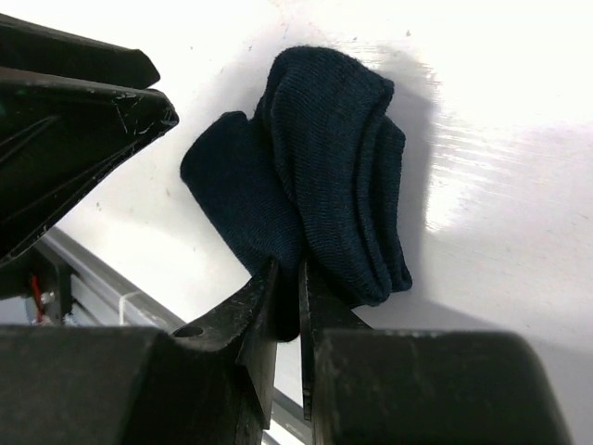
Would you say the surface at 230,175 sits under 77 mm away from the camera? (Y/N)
N
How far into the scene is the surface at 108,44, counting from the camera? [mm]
138 mm
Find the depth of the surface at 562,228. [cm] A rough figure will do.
10 cm
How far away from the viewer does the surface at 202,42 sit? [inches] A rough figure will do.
7 in
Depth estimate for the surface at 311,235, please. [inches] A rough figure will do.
5 in
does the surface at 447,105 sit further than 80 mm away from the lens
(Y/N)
Y
